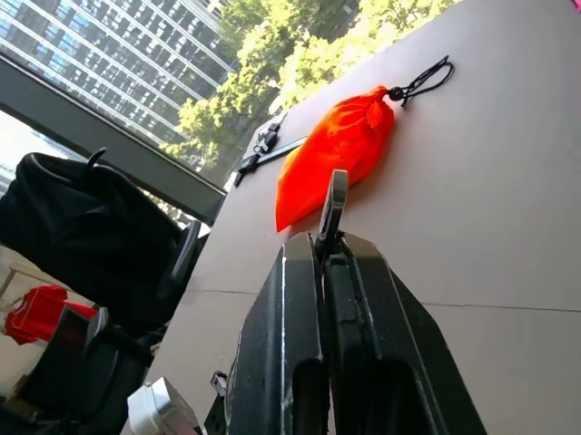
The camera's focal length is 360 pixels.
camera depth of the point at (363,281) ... 7 cm
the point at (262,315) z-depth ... 7 cm
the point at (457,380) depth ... 6 cm
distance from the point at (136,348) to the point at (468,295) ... 102 cm
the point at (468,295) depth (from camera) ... 24 cm
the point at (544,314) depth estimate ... 20 cm
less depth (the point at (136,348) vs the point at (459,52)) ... the point at (459,52)
